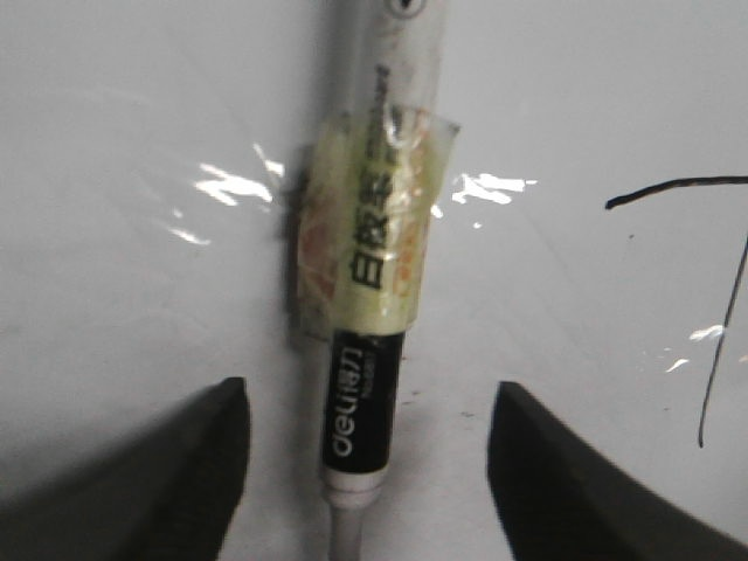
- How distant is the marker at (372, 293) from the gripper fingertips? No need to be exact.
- 3 centimeters
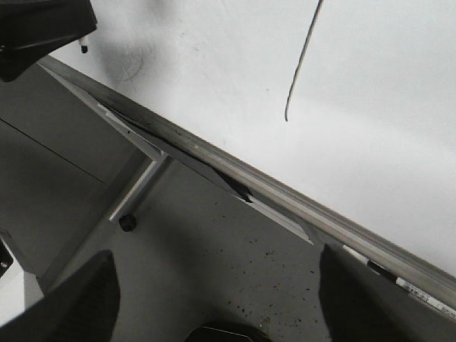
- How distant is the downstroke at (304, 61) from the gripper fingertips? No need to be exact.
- 17 centimeters
